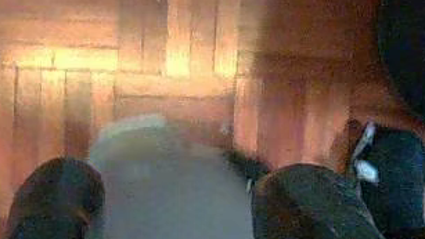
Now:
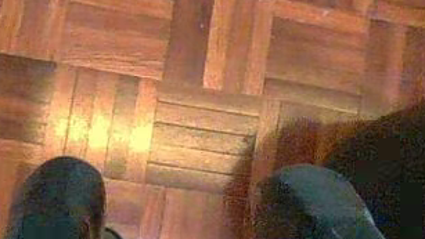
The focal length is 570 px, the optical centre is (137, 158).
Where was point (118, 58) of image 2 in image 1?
[62, 51]
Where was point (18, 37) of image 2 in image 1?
out of view
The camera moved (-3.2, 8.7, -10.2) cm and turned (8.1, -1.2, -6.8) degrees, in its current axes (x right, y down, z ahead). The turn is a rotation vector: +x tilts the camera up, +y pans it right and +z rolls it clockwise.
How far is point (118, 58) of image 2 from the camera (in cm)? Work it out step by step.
In image 1: (62, 51)
Lens distortion: small
Corrected for the turn = (62, 51) rotated by (-8.1, 1.2, 6.8) degrees = (83, 126)
Parallax in y = 126 - 58 = 68 px
Pixels from centre = 126 - 158 = -32 px
Depth = (focal length * move down - pixels from centre * move ahead) / parallax = (570 * 8.7 - (-32) * (-10.2)) / 68 = (4959 - 326.4) / 68 = 4632.6 / 68 = 68.1 cm
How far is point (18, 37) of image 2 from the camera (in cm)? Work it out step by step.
In image 1: out of view, so can't triangulate
Depth by eye ~ 67.5 cm
